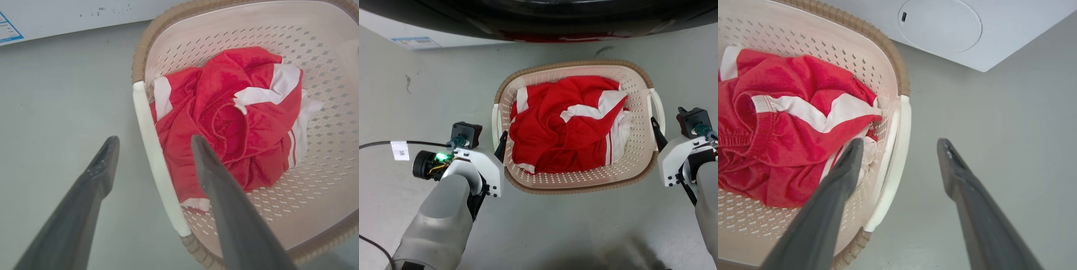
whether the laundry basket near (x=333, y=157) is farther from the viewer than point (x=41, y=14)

yep

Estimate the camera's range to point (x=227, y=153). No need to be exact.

27 cm

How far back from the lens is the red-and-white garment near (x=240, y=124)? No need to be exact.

26 cm

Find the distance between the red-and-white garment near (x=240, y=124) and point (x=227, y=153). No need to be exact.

4 cm

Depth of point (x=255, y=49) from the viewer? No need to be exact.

28 cm

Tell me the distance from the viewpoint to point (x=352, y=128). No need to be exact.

28 cm

